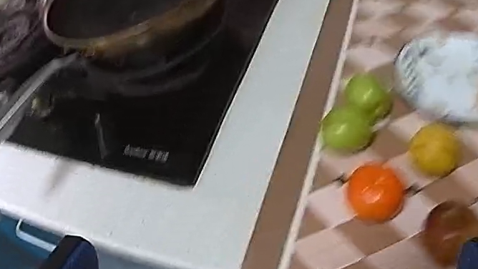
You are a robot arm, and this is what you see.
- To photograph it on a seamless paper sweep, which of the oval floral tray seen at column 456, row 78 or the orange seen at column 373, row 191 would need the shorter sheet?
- The orange
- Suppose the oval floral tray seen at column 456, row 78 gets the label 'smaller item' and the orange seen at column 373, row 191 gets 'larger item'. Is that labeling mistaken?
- Yes
